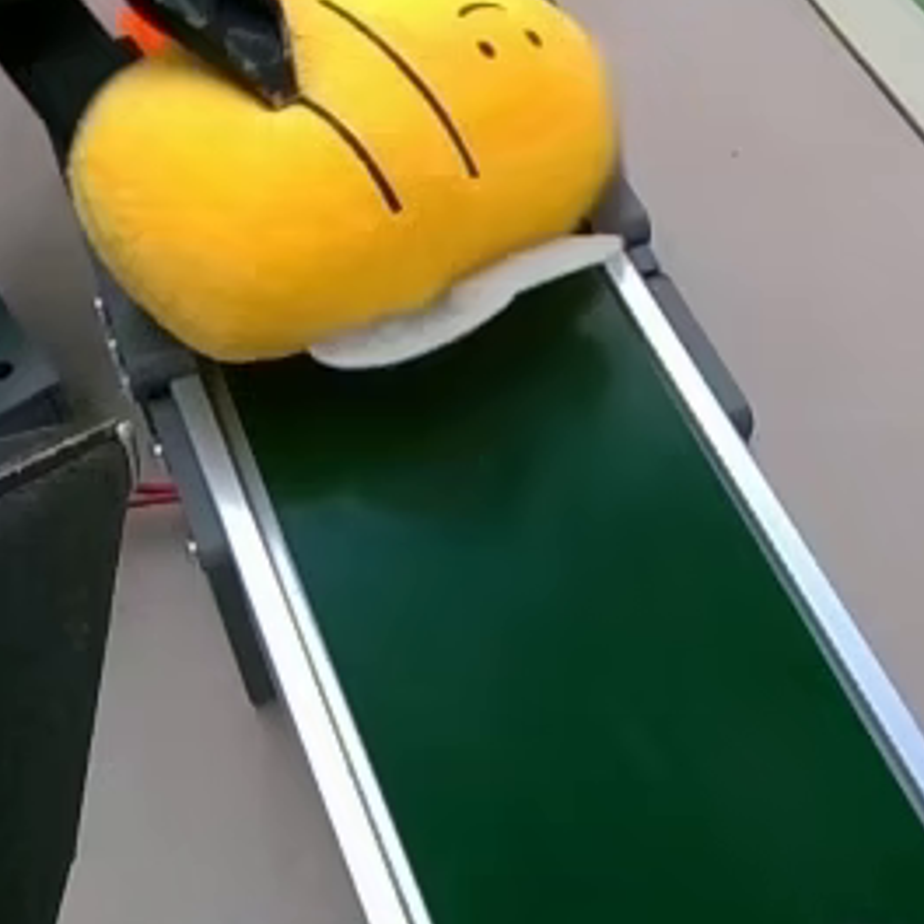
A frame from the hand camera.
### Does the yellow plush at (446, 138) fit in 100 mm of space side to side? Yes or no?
Yes.

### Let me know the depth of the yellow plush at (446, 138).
242 mm.

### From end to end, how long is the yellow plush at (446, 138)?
99 mm.

